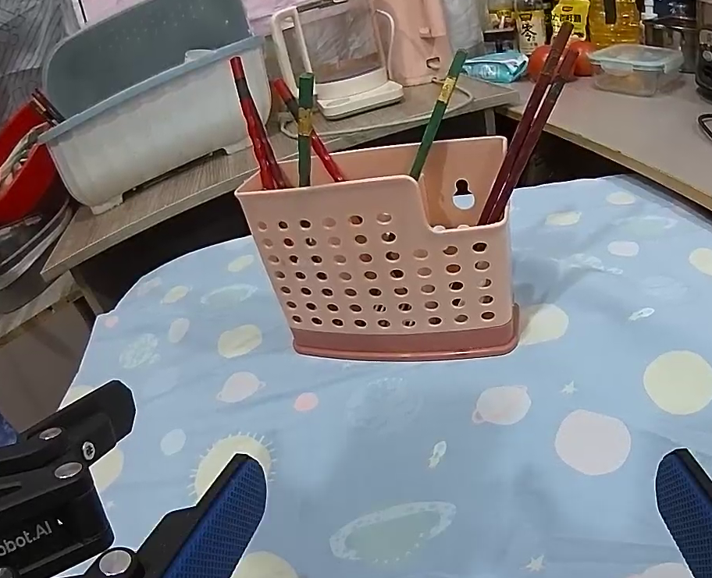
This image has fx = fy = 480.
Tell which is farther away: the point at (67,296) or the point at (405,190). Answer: The point at (67,296)
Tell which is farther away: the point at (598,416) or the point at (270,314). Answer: The point at (270,314)
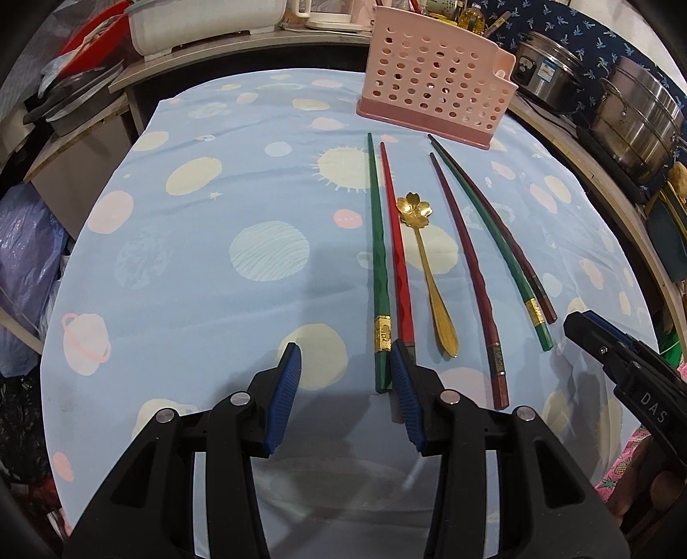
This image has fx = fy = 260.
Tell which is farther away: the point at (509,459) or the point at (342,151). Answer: The point at (342,151)
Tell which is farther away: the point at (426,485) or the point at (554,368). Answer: The point at (554,368)
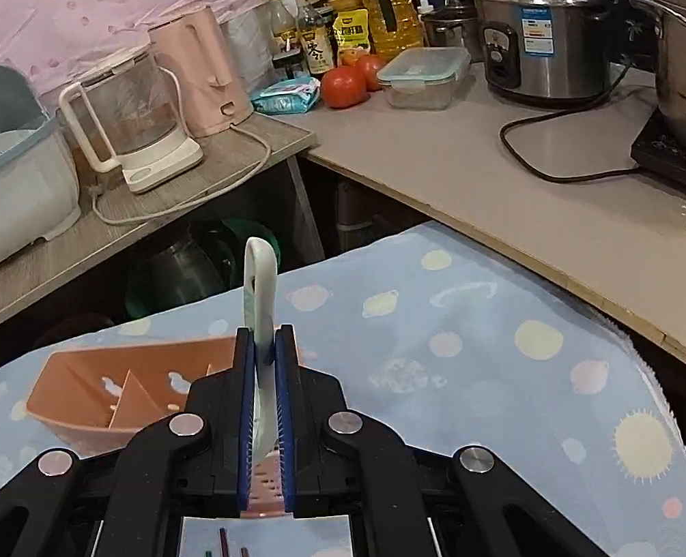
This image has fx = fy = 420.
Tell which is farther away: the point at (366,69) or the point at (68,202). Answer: The point at (366,69)
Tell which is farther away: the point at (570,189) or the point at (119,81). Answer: The point at (119,81)
